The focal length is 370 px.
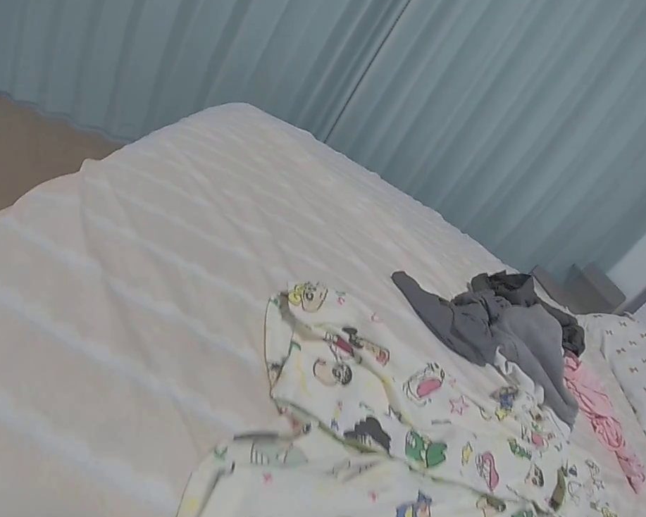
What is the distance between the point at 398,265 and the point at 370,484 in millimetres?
498

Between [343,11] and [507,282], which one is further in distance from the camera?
[343,11]

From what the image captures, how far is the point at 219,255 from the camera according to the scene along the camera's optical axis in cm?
41.9

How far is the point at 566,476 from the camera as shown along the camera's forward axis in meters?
0.441

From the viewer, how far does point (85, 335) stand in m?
0.237

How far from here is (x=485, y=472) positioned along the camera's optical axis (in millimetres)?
342

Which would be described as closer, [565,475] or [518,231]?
[565,475]

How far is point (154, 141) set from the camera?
24.41 inches

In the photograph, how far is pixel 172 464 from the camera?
195 mm

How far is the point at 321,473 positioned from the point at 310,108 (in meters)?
1.466

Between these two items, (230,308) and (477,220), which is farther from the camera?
(477,220)

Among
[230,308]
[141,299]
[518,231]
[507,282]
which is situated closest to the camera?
[141,299]

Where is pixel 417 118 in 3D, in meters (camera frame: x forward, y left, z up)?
(1.504, -0.391, 0.582)

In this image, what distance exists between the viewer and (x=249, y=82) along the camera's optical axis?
143.6 centimetres

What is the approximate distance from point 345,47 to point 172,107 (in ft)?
2.443

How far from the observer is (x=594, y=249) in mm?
1788

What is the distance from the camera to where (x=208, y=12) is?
1300 millimetres

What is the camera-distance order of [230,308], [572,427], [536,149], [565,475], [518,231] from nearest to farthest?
[230,308]
[565,475]
[572,427]
[536,149]
[518,231]

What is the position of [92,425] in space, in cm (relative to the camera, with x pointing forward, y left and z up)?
(18.6, 14.6, -10.1)

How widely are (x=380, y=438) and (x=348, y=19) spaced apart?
4.874ft

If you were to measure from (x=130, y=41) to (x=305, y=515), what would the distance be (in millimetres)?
1752

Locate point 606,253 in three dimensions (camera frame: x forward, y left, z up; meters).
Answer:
(1.805, -1.572, 0.096)

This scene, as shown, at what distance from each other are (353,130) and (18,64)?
1570 mm
